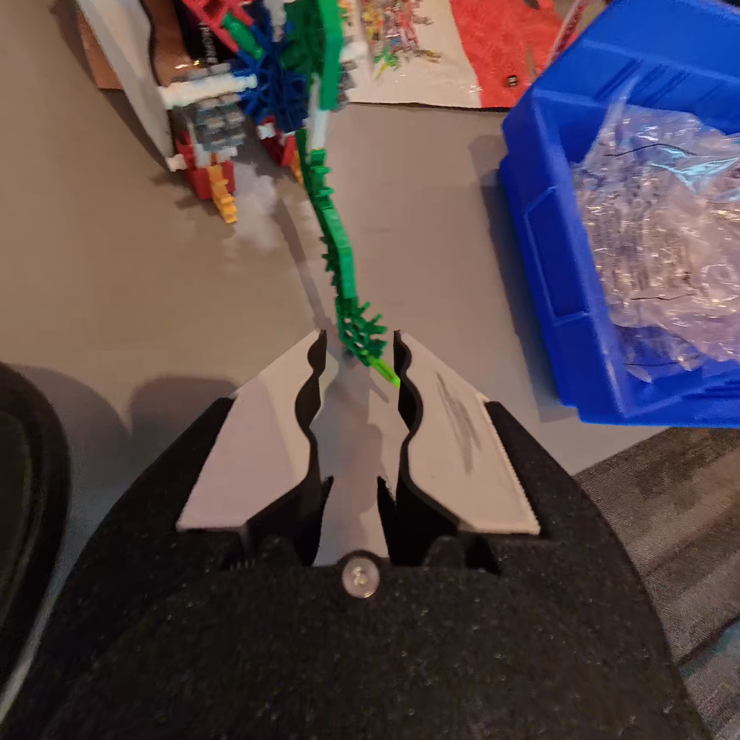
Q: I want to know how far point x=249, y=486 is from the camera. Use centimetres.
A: ~6.9 cm
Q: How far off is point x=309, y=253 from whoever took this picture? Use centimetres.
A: ~18.8 cm
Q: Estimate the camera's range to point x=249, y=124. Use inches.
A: ~7.4 in
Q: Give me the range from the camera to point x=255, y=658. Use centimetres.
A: ~4.3 cm
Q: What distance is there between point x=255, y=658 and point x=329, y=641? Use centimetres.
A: ~1.0 cm
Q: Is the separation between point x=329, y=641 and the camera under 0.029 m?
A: nope
